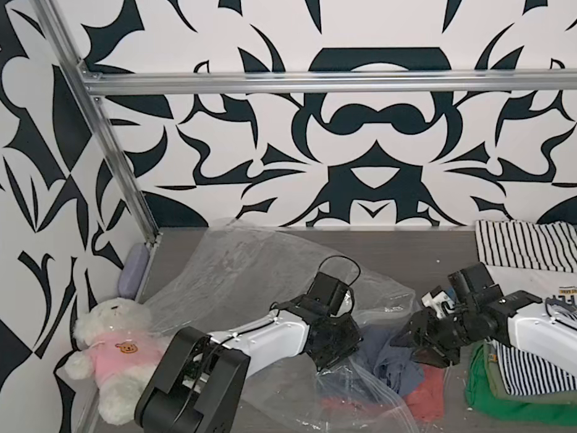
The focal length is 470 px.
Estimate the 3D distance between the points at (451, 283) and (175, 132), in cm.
70.5
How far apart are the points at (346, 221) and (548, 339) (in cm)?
74.5
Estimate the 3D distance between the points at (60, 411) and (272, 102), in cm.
74.9
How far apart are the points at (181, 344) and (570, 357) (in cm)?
46.0
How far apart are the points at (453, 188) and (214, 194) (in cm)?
59.8
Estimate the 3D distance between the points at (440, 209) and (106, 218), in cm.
80.9
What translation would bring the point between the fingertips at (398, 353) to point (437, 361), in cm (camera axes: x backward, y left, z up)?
5.7, -6.3, -0.6
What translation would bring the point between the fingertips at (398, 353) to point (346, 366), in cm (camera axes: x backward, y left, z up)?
-2.6, 9.7, -3.0
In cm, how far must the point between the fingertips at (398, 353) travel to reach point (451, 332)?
13.2
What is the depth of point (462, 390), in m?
0.942
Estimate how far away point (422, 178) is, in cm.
115.7
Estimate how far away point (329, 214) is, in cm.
123.4
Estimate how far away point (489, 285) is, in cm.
74.3
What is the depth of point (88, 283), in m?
0.998
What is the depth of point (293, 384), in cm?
91.9
